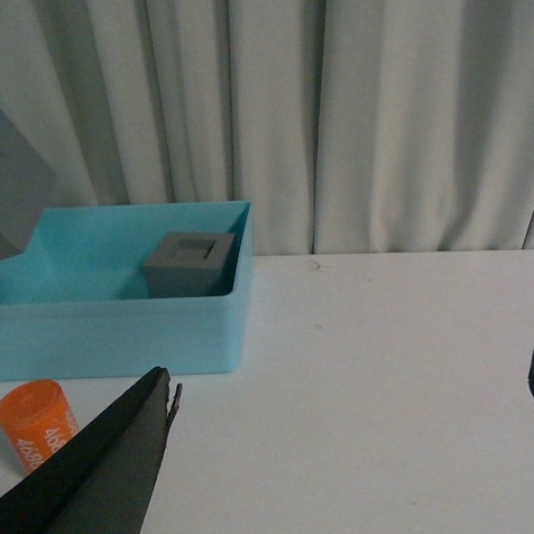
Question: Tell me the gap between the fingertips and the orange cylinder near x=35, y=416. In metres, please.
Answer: My estimate: 0.32 m.

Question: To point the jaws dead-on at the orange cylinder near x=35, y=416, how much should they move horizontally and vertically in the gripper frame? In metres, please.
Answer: You'd move 0.20 m to the left and 0.19 m down.

